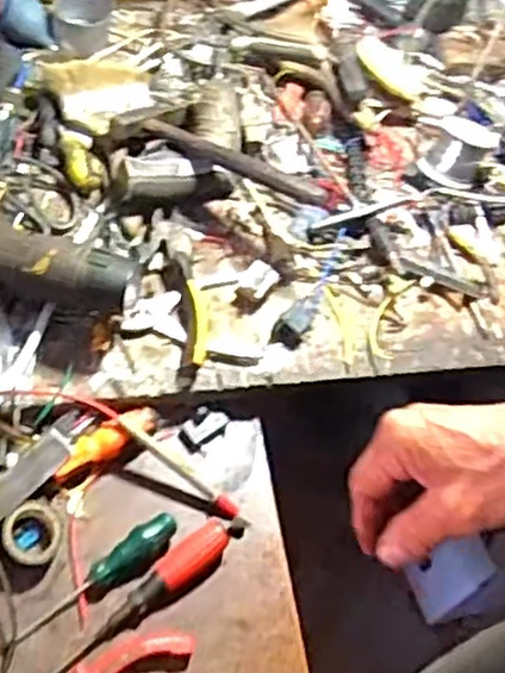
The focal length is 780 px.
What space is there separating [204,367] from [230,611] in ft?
0.56

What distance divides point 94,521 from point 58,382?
0.340ft

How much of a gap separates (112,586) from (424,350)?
30.7 cm

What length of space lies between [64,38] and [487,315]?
1.596 feet

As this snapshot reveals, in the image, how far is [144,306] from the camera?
640 millimetres

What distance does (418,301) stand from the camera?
0.70 meters

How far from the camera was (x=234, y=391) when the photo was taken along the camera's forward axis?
0.63m

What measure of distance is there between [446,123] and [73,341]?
0.44 m

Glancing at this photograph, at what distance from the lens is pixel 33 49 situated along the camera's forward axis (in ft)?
2.48

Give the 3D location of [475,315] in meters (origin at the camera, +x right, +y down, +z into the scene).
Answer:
(0.181, -0.023, 0.703)

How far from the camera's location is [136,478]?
61.0 centimetres

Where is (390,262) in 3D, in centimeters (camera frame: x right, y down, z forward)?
(11.2, -6.6, 69.1)

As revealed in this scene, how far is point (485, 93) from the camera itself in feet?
2.73

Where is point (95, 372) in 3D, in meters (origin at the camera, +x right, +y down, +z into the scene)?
(-0.124, 0.026, 0.608)

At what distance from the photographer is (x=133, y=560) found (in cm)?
56.8

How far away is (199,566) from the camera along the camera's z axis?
0.58 m

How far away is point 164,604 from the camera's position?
564 millimetres
